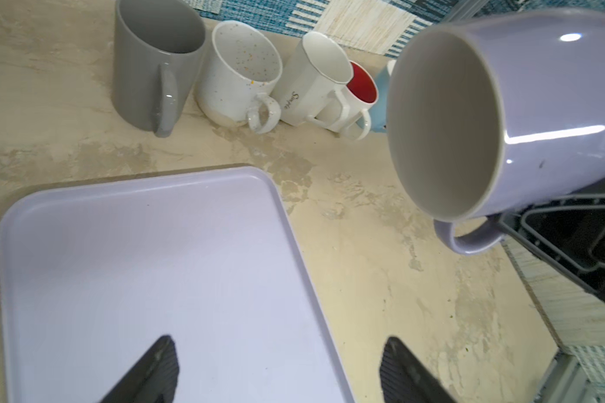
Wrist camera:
Is this statement false or true: the grey mug at column 148, row 70 is not to the right of the white faceted mug at column 303, row 88?
true
If the picture were reflected across its vertical centre line, is the white faceted mug at column 303, row 88 then to the left or right of the grey mug at column 148, row 70?
left
If someone said the white faceted mug at column 303, row 88 is nearer the camera than the grey mug at column 148, row 70, would they be right or wrong?
wrong
